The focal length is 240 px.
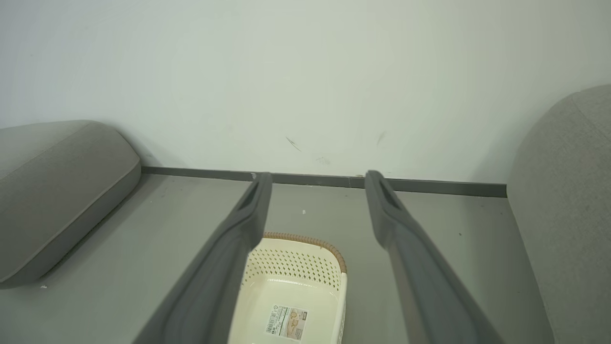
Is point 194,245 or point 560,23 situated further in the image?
point 194,245

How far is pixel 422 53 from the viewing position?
405 mm

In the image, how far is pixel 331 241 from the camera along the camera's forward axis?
0.59m

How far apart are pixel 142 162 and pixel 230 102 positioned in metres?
0.68

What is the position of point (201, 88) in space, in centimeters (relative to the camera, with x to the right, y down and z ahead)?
(-28.2, -21.7, 63.9)

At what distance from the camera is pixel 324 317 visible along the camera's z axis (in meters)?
0.46

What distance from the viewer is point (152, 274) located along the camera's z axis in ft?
2.12

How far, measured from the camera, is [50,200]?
0.67 m

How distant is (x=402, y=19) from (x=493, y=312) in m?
0.53

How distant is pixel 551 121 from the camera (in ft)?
1.11

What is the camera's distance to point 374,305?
0.46 meters

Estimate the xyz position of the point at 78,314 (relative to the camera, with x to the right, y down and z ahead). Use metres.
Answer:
(-0.602, 0.387, 0.589)

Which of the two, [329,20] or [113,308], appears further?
[113,308]

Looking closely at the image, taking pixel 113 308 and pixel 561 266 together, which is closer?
pixel 561 266

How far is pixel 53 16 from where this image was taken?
0.61 meters

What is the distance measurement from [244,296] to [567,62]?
727 millimetres

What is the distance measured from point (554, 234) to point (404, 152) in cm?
30.4

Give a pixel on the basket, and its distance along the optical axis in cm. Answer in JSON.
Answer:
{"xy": [295, 268], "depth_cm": 51.4}

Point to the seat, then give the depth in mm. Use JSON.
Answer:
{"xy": [568, 191], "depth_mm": 283}
